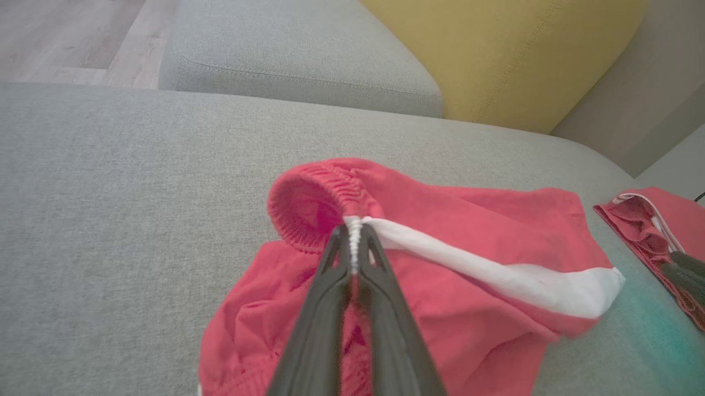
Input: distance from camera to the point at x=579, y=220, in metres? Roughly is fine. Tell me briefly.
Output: Maybe 0.26 metres.
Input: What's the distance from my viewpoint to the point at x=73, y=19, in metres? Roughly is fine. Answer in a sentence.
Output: The depth is 1.01 metres.
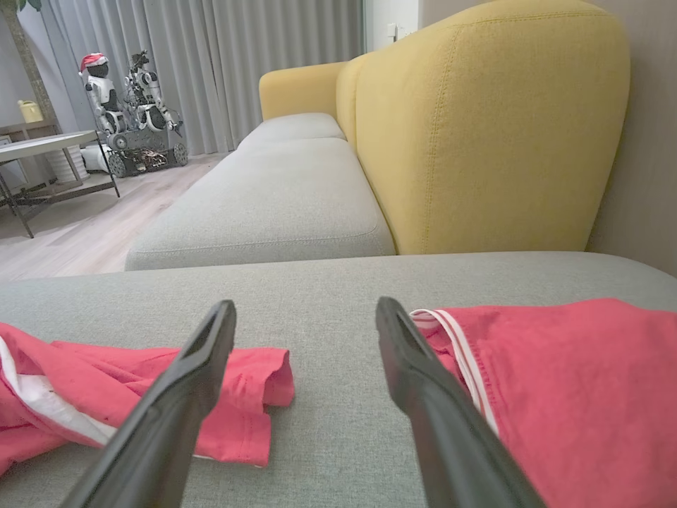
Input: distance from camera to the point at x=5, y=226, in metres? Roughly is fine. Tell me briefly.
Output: Maybe 2.01 metres.
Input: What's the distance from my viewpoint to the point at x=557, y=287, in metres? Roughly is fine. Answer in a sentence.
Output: The depth is 0.40 metres.
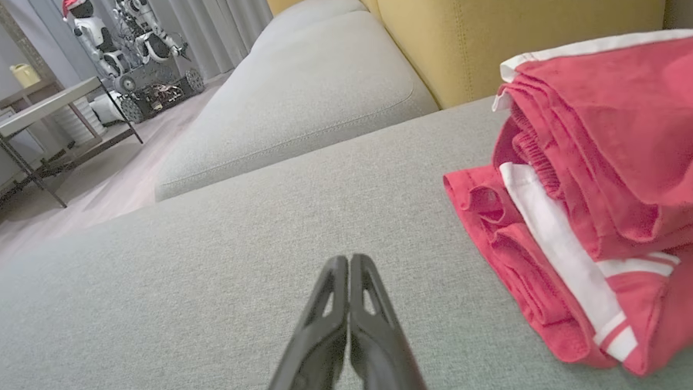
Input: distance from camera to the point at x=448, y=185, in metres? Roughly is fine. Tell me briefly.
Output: Maybe 0.30 metres.
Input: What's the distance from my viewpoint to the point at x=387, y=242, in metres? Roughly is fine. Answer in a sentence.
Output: The depth is 0.27 metres.
